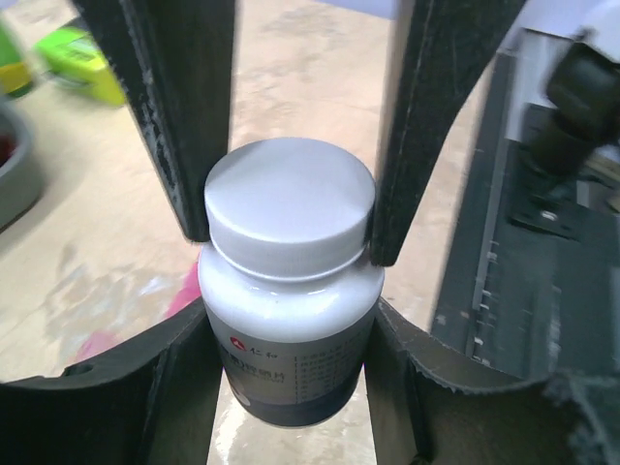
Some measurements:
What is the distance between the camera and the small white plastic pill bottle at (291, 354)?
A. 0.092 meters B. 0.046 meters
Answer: A.
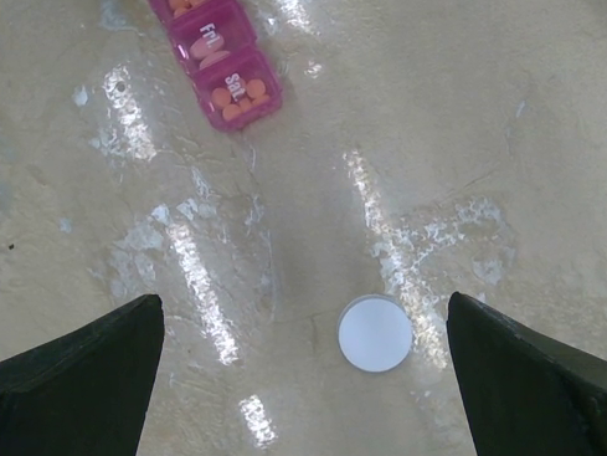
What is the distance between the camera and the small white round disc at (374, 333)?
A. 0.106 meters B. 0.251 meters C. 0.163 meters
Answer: B.
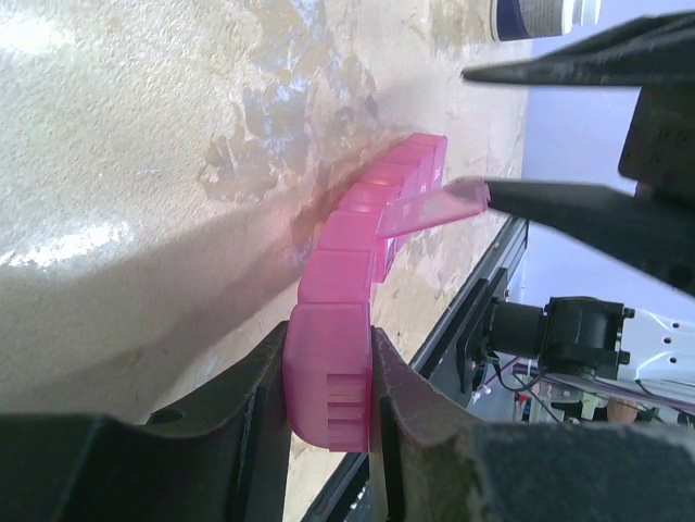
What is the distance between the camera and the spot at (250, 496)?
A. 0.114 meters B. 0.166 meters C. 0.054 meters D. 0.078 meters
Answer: D.
